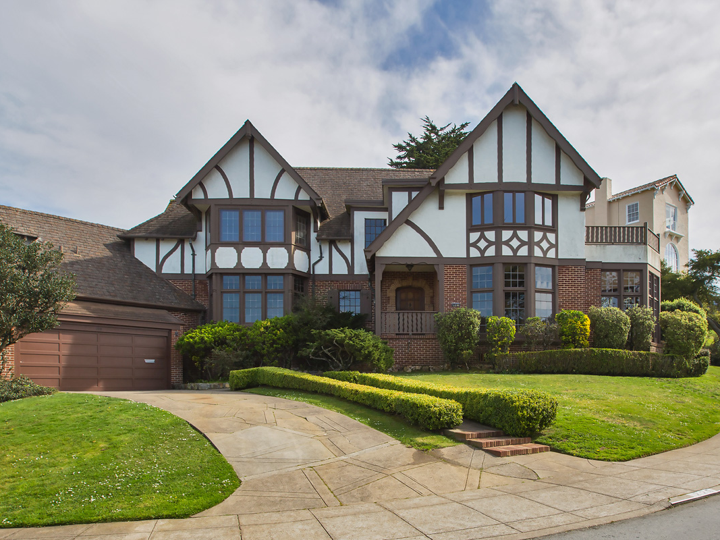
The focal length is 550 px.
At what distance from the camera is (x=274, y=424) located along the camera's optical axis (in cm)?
1103

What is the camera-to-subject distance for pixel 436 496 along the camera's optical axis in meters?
7.59

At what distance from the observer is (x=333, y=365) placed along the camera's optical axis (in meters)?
19.8

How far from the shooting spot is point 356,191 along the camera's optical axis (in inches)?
1048

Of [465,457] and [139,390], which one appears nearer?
[465,457]

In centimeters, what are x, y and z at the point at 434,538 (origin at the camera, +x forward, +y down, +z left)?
(612, 298, -83)

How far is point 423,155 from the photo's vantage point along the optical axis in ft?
132

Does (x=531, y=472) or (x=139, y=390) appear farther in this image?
(x=139, y=390)

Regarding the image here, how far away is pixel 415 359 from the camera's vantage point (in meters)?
20.5

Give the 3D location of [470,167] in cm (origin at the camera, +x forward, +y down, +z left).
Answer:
(2080, -386, -418)

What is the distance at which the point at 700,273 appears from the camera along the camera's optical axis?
3517 cm

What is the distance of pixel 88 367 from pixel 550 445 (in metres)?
15.2

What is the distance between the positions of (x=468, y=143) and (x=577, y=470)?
1438cm

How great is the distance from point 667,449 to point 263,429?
24.2ft

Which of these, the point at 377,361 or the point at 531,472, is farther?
the point at 377,361

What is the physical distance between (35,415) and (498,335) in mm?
13919

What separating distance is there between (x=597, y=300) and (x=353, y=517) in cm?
1690

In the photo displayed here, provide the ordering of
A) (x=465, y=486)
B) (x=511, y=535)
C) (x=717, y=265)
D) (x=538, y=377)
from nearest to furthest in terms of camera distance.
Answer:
(x=511, y=535) < (x=465, y=486) < (x=538, y=377) < (x=717, y=265)

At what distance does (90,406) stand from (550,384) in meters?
11.4

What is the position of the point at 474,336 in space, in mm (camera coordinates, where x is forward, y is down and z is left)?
(19135, 2306, -3990)

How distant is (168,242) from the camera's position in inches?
948

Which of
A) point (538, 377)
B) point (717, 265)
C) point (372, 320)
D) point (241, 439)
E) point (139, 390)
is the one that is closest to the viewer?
point (241, 439)

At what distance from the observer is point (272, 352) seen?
20358 millimetres
